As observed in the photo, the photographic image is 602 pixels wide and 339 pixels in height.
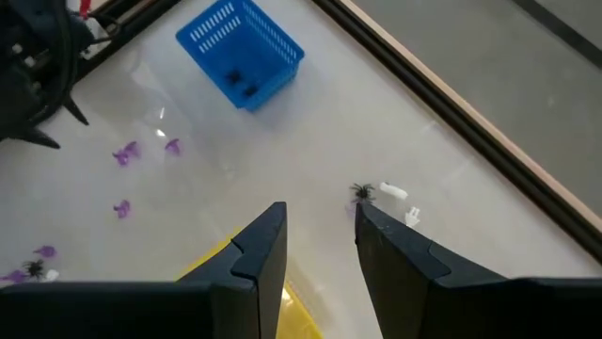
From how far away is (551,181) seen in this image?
37.5 cm

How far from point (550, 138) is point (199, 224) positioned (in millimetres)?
1415

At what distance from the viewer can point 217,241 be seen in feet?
1.33

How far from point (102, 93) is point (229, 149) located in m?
0.23

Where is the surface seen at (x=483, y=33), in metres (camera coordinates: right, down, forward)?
(0.816, -0.597, 1.345)

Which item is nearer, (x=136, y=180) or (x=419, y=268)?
(x=419, y=268)

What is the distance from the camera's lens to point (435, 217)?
0.39m

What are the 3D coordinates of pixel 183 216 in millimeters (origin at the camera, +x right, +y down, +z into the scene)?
(-158, 66, 419)

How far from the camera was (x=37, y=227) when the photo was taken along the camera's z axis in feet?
1.43

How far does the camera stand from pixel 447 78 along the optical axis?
51.40 inches

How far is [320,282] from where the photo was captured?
38.2 centimetres

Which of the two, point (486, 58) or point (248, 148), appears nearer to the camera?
point (248, 148)

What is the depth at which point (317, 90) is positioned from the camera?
44.3cm

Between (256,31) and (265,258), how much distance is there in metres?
0.46

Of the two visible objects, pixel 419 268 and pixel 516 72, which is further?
pixel 516 72

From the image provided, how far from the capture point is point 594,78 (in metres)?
1.26

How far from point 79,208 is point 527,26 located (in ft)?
5.71
